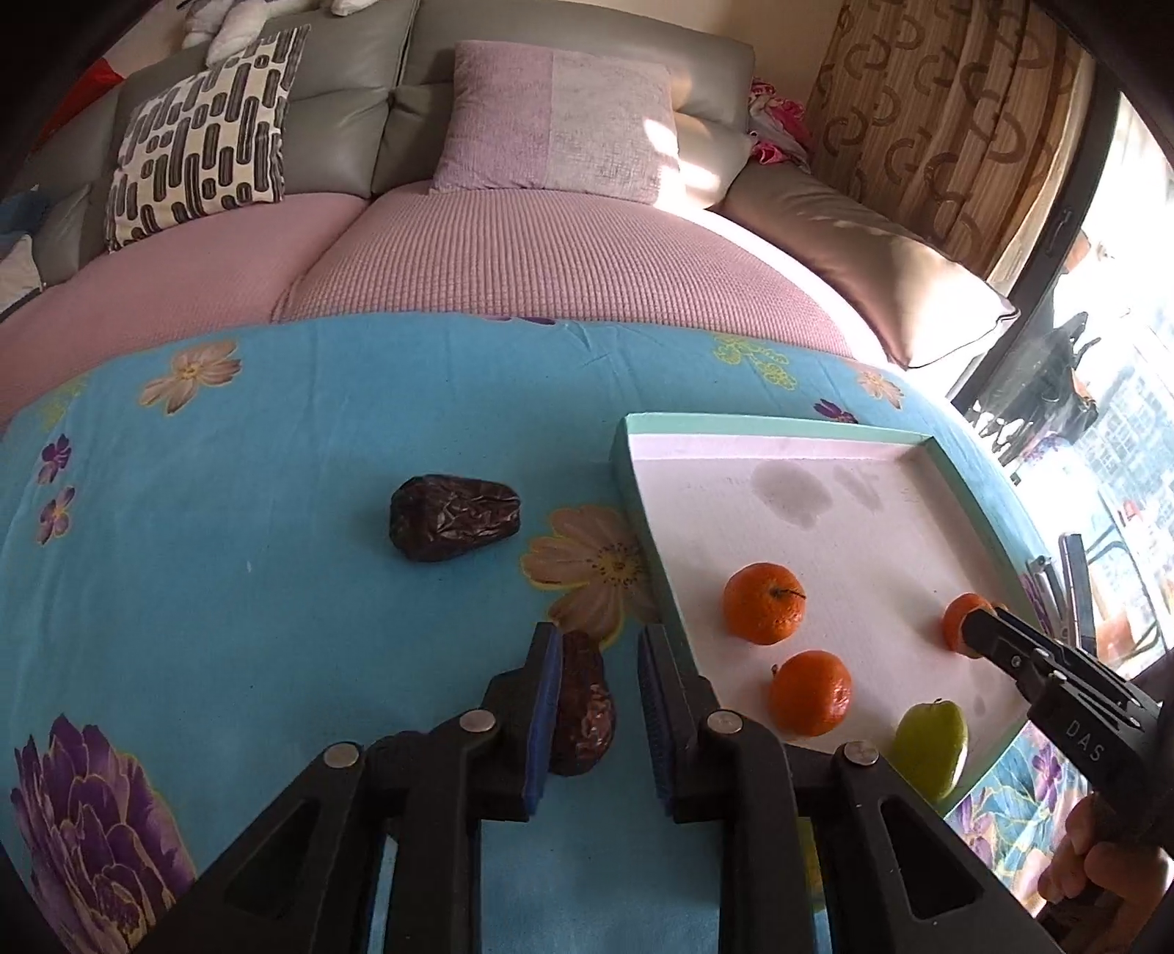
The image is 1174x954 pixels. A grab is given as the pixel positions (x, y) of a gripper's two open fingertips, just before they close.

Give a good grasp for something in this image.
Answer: [[445, 463], [468, 594]]

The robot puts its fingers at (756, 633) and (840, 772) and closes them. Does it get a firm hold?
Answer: No

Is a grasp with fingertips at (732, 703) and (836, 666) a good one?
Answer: Yes

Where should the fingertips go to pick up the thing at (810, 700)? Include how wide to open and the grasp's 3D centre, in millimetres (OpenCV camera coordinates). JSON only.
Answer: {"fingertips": [[781, 787], [809, 626]], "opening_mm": 77, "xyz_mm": [86, 78, 165]}

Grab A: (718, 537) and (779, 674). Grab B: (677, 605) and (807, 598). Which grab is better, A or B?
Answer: B

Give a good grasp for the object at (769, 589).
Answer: [[710, 671], [779, 561]]

